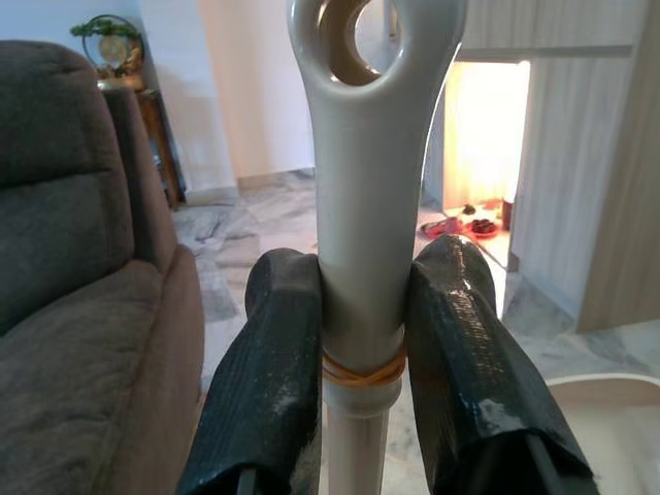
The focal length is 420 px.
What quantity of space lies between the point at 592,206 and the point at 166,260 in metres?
1.078

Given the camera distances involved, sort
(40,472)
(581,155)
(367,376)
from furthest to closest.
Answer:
(581,155), (40,472), (367,376)

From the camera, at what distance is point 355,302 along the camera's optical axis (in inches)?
3.39

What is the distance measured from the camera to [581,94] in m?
1.096

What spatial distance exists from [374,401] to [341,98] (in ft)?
0.244

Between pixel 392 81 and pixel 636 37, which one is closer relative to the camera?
pixel 392 81

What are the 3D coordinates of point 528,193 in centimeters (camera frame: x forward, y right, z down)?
(139.6, 65.6, -17.4)

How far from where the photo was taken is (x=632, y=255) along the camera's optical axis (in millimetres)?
1153

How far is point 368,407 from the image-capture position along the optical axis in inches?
4.19

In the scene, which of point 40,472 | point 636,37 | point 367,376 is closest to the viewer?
point 367,376

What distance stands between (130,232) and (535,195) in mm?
1190

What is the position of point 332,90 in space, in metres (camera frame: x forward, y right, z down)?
(0.068, 0.000, -0.025)

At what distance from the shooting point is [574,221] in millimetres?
1193

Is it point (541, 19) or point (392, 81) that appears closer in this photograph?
point (392, 81)

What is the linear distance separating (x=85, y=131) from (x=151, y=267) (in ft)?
0.956

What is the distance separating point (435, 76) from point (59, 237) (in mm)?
928

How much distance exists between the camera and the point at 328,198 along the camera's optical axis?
82 millimetres

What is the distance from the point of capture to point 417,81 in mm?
66

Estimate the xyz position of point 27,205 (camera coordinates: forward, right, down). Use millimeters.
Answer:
(815, -589, -77)

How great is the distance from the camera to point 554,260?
132.0 cm

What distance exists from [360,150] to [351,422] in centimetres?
7.3

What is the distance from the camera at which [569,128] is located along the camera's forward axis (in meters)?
1.155

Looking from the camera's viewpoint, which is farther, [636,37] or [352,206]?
[636,37]
